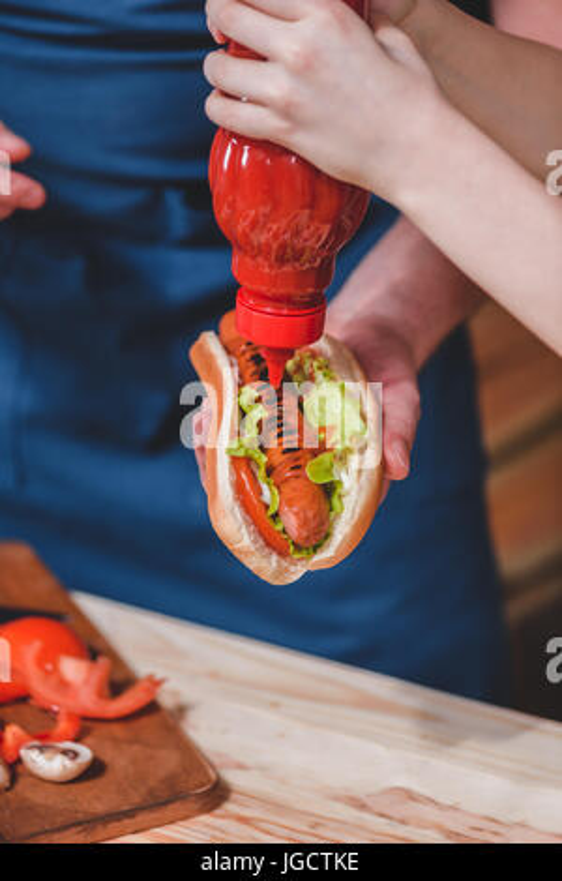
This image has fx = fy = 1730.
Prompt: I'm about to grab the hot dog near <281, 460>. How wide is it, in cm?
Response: About 8.8 cm.

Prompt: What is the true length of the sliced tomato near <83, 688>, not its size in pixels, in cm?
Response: About 6.9 cm.

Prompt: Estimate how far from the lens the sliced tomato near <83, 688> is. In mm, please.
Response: About 931 mm.

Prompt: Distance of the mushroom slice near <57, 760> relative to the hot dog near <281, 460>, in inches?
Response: About 7.4 in.

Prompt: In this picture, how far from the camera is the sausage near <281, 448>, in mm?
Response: About 871 mm.

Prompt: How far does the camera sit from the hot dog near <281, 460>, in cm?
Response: About 86.7 cm.

